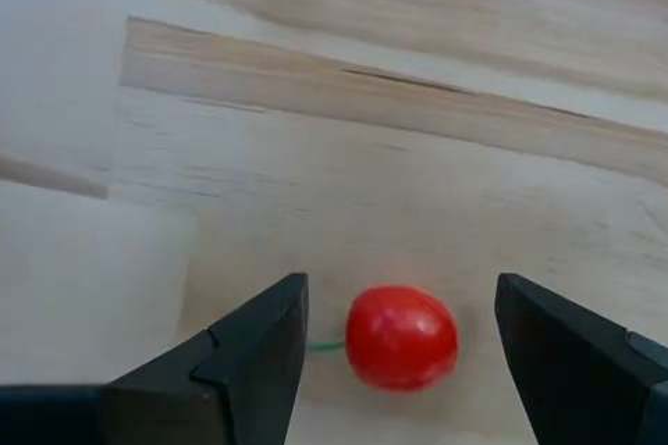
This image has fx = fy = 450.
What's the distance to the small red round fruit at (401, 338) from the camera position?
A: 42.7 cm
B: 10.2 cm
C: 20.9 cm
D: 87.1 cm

B

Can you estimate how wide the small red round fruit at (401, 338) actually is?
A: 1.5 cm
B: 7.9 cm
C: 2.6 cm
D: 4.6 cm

C

